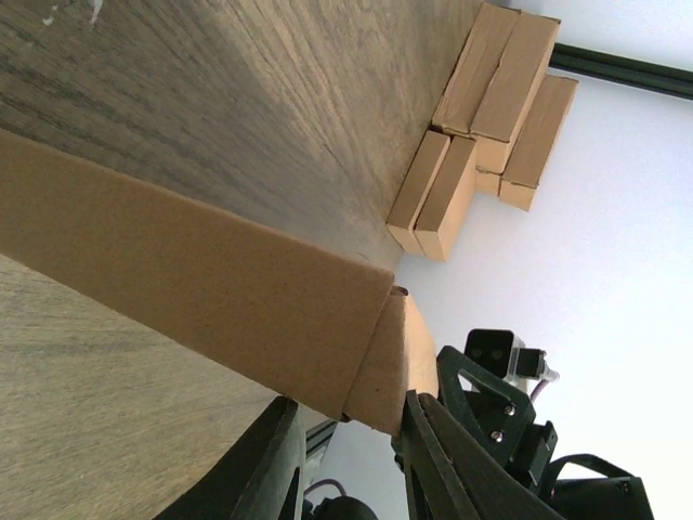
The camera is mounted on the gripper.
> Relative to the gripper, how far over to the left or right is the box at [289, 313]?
left: 1.3 centimeters
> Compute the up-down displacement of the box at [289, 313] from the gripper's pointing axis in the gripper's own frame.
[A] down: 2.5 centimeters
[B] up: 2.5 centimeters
B
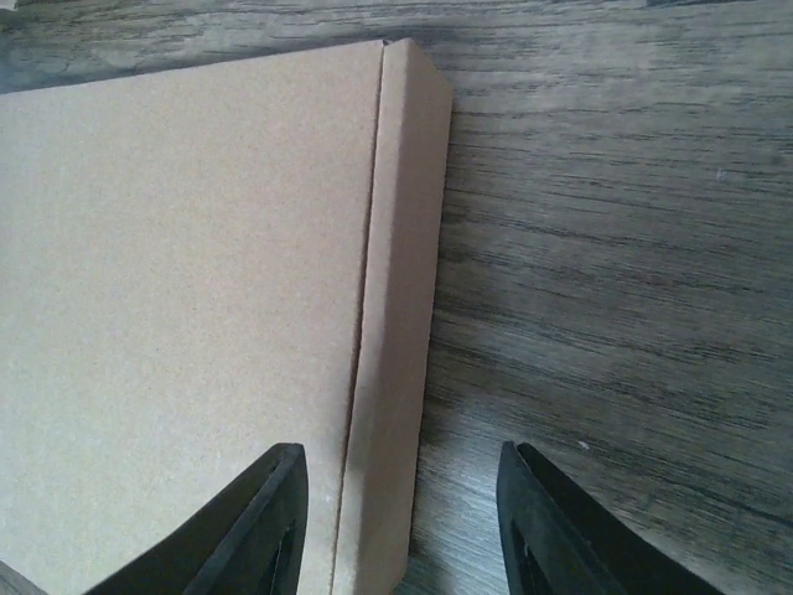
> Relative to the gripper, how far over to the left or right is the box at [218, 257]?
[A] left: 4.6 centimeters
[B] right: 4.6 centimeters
A
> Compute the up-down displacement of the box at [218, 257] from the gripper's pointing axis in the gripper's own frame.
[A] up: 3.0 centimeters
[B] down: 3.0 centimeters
A
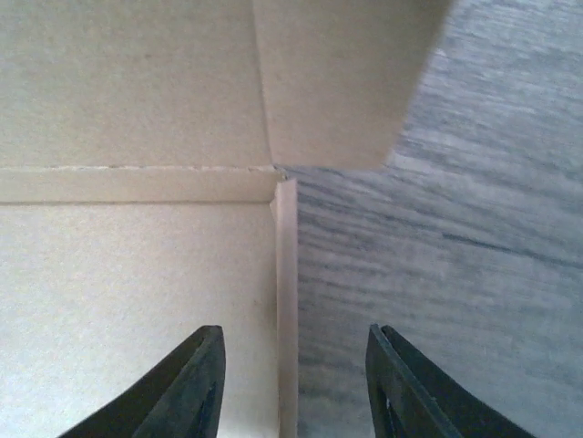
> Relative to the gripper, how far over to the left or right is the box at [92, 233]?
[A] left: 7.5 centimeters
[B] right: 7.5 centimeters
A
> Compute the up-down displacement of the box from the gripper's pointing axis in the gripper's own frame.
up: 1.2 centimeters
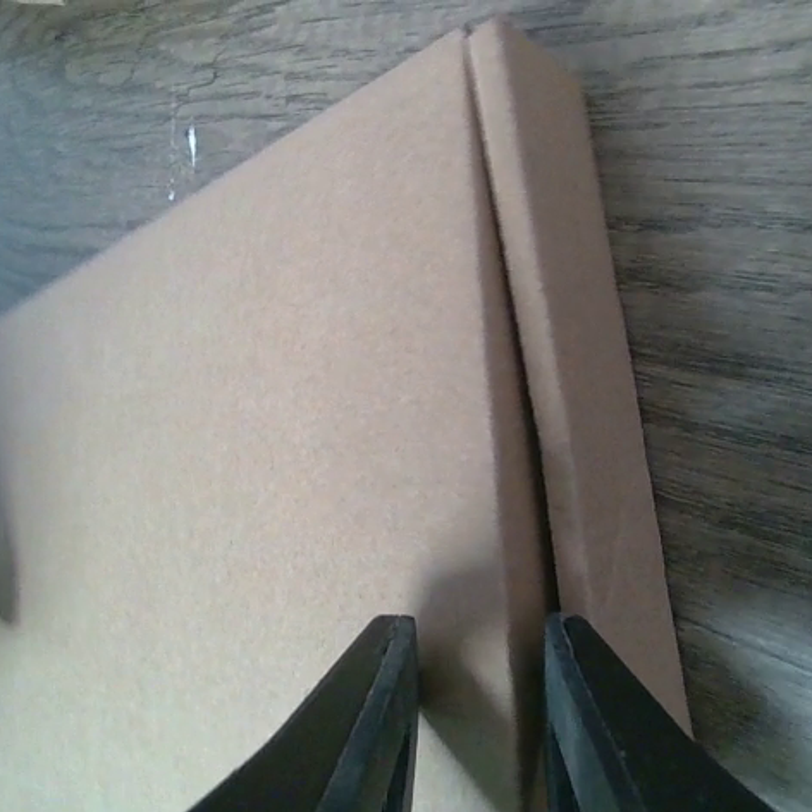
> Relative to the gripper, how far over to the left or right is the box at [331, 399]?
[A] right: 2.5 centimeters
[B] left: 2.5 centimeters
B
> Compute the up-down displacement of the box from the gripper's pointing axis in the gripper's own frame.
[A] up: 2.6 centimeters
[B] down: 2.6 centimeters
A
